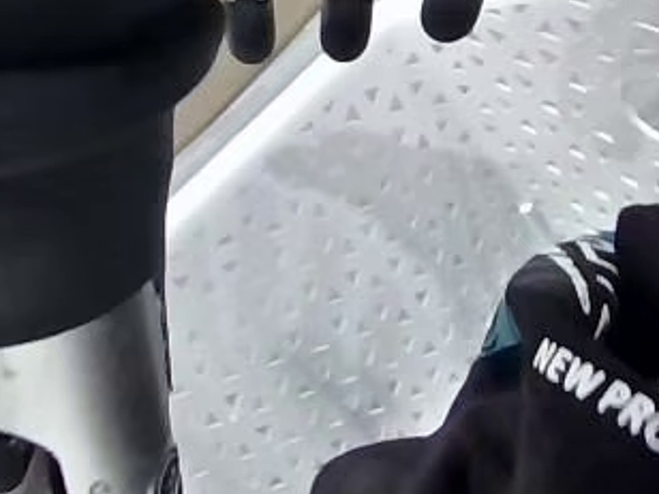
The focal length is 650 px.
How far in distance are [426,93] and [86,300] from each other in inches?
7.47

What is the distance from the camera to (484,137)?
0.254 m

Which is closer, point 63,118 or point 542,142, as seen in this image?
point 63,118

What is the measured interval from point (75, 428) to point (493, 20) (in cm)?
19.5

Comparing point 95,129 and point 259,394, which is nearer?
point 95,129

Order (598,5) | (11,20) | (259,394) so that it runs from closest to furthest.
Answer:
(11,20), (598,5), (259,394)

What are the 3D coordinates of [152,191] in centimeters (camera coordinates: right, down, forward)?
(-1.8, -0.6, 6.5)

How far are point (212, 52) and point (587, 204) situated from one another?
22.8cm

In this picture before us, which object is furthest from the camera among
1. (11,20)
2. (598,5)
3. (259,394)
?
(259,394)

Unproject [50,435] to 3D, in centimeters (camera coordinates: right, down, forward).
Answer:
(-3.1, 2.1, 7.1)

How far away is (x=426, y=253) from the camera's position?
27.4 centimetres

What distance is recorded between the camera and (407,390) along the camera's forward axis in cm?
28.7

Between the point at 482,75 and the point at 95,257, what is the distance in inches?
7.81

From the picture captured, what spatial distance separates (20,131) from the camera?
0.160 feet

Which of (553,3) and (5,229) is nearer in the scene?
(5,229)

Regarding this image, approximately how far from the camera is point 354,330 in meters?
0.271

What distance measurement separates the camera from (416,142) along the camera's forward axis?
0.250 m

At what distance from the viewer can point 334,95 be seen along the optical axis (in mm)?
215

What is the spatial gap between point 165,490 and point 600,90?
0.628 feet

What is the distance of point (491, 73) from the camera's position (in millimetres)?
233

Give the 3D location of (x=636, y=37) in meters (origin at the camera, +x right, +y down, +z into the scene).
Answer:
(0.088, -0.061, 0.188)

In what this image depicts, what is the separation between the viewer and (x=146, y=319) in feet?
0.241

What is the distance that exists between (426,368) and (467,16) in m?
0.171
